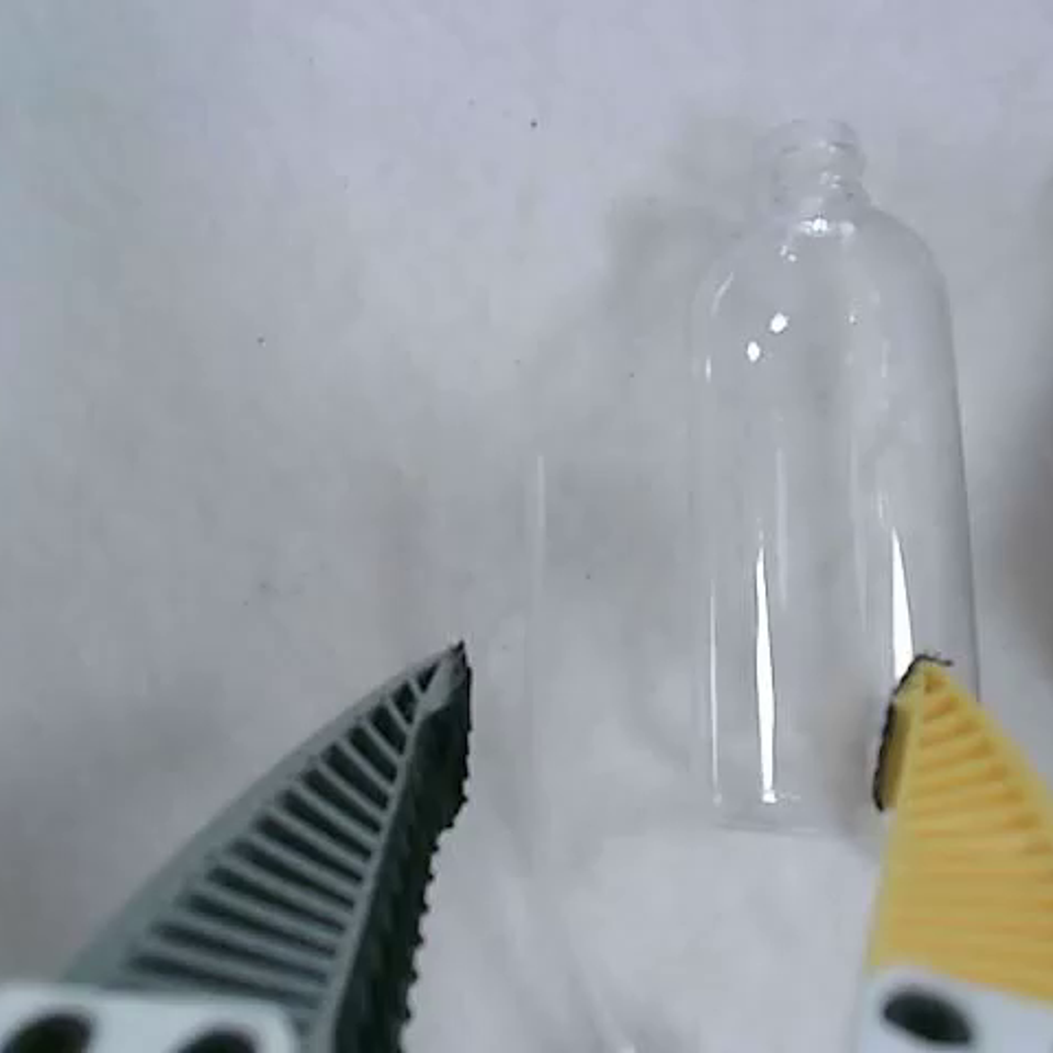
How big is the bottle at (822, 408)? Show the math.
Actual size ≈ 13.0 cm
Edges: (809, 123), (843, 826)
Size in pixels = sqrt((843 - 809)^2 + (826 - 123)^2) = 704 px
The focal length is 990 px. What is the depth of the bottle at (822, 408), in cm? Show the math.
Distance = focal length * actual size / size in pixels = 990 * 13.0 / 704 = 18.3 cm
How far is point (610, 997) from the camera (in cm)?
15.7
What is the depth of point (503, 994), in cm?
15.6
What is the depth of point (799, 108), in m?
0.192
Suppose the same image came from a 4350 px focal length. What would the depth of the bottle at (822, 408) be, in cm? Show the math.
Distance = focal length * actual size / size in pixels = 4350 * 13.0 / 704 = 80.3 cm
